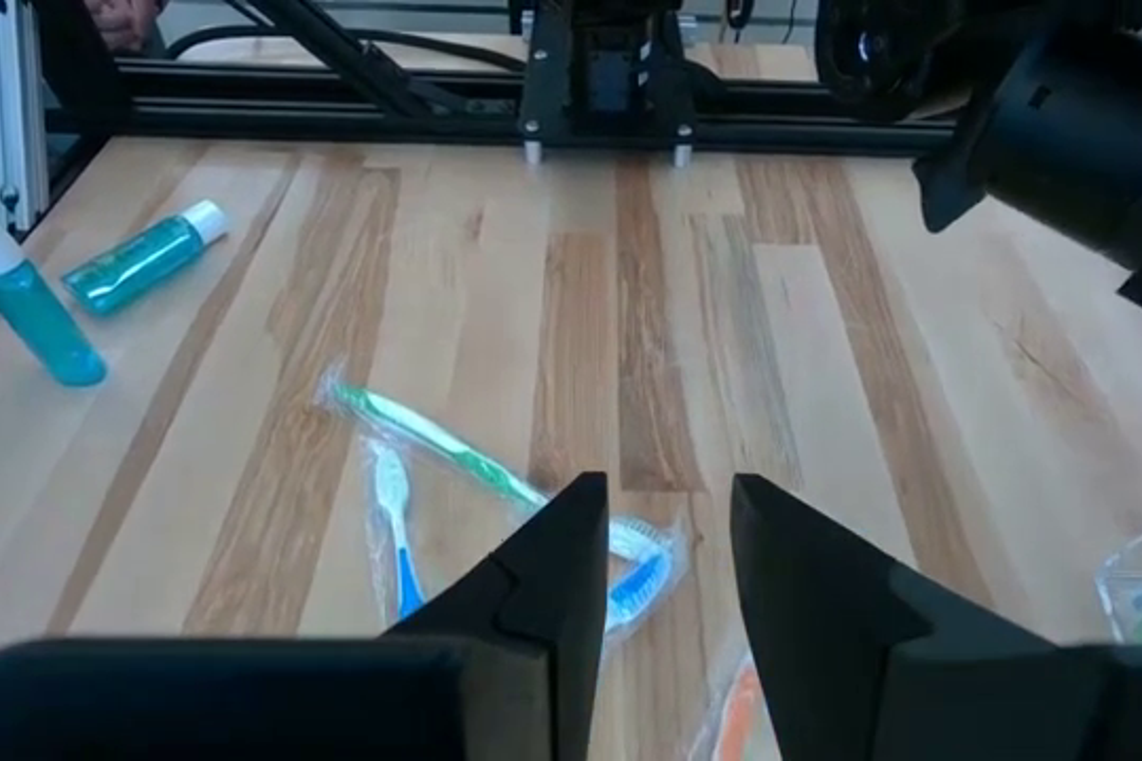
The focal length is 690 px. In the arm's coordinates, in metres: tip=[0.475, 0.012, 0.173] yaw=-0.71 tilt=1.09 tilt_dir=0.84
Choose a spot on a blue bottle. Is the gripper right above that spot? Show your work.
Blue bottle: pixel (24, 307)
Where the gripper would land: below the image
Error right in the image ≈ -0.271 m
Error up in the image ≈ 0.171 m
Image right, in the arm's axes = (cos(yaw), sin(yaw)) = (cos(-0.71), sin(-0.71)) = (0.758, -0.652)
Image up, in the arm's axes = (-sin(yaw), cos(yaw)) = (0.652, 0.758)
Move = error right × image right + error up × image up = -0.271 × (0.758, -0.652) + 0.171 × (0.652, 0.758) = (-0.094, 0.306) m
Goal = tip + move = (0.475, 0.012) + (-0.094, 0.306) = (0.381, 0.318) m
Distance to move = √((-0.094)² + 0.306²) = 0.320 m
Lined up (within 0.02 m)? 0.320 ≥ 0.02, so no
